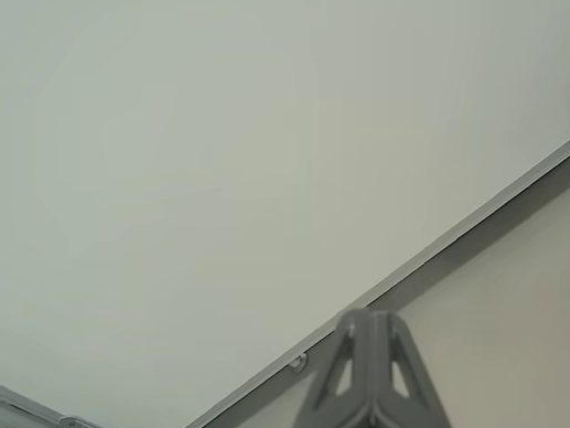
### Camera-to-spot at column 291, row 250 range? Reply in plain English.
Somewhere near 72.1 cm.

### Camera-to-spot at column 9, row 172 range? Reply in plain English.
Somewhere near 65.2 cm.

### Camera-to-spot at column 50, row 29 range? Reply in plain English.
Somewhere near 57.9 cm.

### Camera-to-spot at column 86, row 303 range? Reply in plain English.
Somewhere near 75.0 cm.

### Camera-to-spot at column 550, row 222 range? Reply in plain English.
Somewhere near 68.9 cm.

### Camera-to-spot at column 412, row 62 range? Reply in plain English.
Somewhere near 60.5 cm.

